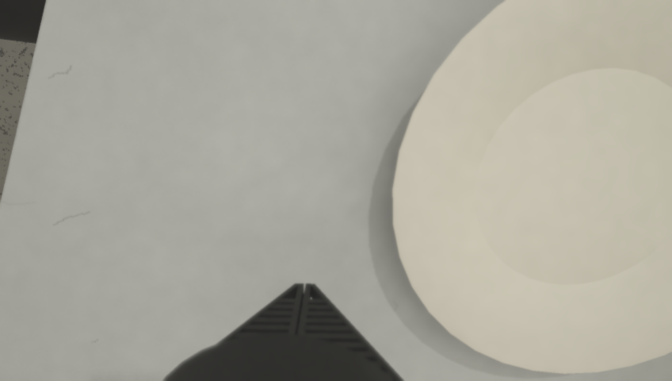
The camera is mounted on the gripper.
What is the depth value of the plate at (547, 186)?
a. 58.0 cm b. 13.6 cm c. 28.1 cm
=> b.
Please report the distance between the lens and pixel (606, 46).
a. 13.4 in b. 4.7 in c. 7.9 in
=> b.
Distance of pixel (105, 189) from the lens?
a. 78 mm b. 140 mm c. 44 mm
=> b.
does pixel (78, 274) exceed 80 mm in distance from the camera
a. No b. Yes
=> b.
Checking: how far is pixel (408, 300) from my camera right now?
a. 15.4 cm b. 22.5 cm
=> a.
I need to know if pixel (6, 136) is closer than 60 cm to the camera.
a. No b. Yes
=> a.
